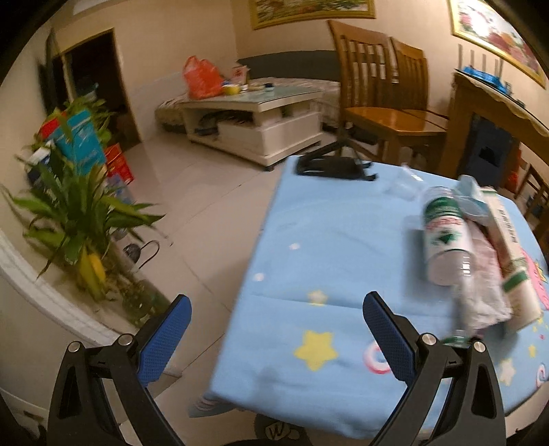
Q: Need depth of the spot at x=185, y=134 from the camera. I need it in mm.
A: approximately 2087 mm
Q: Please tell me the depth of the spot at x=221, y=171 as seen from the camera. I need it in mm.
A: approximately 1328 mm
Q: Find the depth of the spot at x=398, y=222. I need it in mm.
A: approximately 262 mm
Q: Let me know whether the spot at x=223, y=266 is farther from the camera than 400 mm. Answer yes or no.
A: yes
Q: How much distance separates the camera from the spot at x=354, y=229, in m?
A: approximately 0.260 m
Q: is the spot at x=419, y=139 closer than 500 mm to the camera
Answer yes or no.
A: no
